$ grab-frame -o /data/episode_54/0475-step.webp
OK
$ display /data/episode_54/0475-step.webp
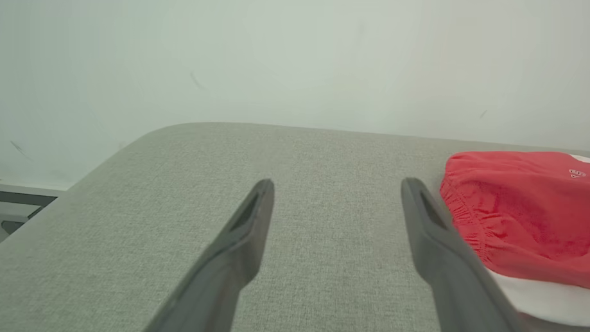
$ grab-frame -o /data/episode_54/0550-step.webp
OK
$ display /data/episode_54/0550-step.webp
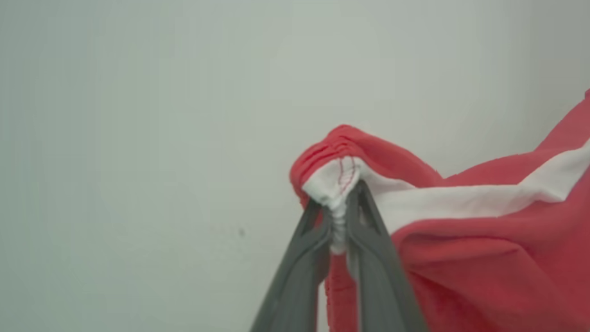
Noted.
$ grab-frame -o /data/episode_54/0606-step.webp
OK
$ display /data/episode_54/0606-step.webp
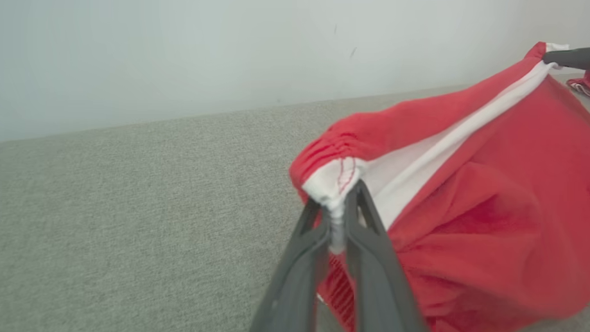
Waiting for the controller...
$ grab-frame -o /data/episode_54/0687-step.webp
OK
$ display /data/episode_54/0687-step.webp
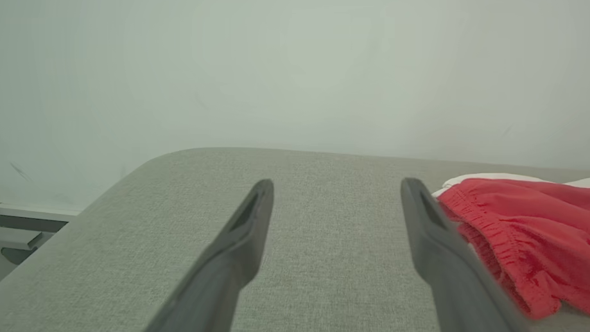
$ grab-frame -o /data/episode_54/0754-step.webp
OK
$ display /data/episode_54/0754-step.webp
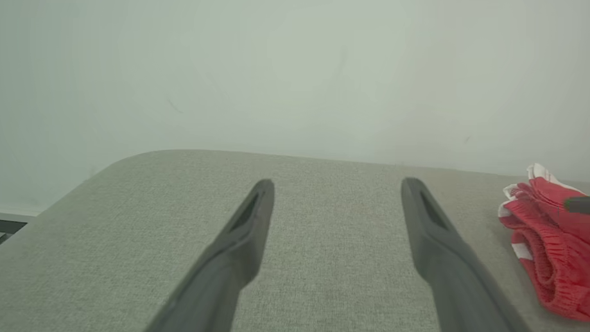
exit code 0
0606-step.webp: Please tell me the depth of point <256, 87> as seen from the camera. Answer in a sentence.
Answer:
The camera is 47.5 centimetres from point <256, 87>.
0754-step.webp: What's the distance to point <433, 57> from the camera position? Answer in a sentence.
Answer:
It's about 53.7 centimetres away.
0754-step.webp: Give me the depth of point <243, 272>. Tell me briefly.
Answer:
Roughly 8.3 centimetres.
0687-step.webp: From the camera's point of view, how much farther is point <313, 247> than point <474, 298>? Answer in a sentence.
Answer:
Depth difference is 20.3 centimetres.
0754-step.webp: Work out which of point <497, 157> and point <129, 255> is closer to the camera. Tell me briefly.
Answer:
Should be point <129, 255>.
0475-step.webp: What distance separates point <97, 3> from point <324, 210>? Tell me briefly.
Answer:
Around 59.9 centimetres.
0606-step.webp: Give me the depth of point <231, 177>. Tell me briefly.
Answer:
Close to 22.5 centimetres.
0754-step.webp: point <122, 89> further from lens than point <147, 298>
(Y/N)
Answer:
Y
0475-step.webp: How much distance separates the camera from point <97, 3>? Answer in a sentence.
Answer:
The depth is 60.2 centimetres.
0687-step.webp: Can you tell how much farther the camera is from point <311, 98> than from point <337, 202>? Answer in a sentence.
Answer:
That's about 25.4 centimetres.
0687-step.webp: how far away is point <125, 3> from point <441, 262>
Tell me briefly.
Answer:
approx 64.8 centimetres
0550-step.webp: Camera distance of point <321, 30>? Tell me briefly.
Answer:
About 36.9 centimetres.
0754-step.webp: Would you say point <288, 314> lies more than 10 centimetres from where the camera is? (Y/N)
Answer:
Y
